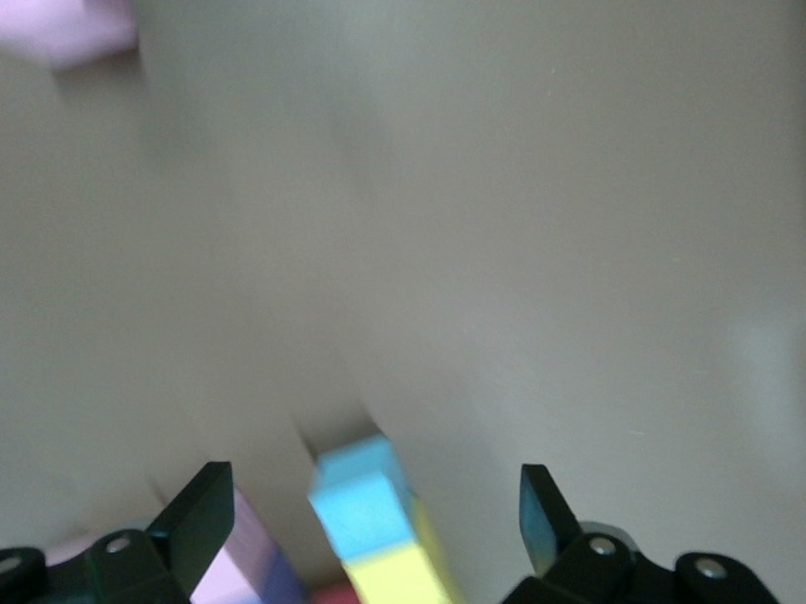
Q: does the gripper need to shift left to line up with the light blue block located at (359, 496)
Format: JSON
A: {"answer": true}
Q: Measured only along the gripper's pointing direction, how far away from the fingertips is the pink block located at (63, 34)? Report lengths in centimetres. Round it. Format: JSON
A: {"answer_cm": 16}
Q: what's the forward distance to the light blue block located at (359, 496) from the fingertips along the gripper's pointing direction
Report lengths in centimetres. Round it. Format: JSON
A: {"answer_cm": 18}
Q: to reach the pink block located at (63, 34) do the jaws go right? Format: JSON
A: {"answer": false}
